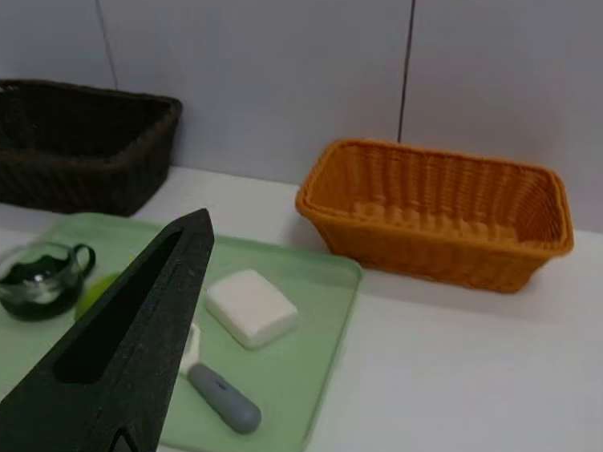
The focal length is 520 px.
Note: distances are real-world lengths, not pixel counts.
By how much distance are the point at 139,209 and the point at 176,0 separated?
264 mm

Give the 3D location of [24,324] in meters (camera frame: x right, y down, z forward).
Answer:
(-0.268, 0.097, 0.538)

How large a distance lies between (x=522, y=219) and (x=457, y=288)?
14.5 centimetres

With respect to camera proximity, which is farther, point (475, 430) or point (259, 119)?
point (259, 119)

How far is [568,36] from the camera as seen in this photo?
0.544 metres

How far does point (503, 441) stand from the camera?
1.349ft

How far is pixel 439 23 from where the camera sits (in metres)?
0.579

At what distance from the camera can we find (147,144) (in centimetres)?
64.8

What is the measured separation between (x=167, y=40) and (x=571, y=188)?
55.6cm

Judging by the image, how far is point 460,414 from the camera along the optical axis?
43.4 centimetres

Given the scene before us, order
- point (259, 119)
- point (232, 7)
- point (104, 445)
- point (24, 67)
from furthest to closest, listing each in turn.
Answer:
point (24, 67) → point (259, 119) → point (232, 7) → point (104, 445)

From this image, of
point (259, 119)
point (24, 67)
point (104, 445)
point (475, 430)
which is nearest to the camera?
point (104, 445)

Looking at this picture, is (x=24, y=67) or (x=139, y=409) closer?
(x=139, y=409)

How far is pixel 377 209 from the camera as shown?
684 mm

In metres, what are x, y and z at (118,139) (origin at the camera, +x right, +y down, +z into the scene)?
(-0.258, -0.122, 0.785)

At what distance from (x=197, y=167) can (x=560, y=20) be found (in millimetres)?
520

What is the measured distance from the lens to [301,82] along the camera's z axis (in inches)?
26.52

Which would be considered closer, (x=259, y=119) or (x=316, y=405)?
(x=316, y=405)

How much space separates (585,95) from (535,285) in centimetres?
22.9

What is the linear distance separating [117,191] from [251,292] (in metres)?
0.232

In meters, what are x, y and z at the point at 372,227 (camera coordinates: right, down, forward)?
(0.073, 0.001, 0.521)

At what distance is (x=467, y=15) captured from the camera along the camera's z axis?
1.853ft

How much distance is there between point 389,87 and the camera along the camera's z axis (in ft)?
2.103
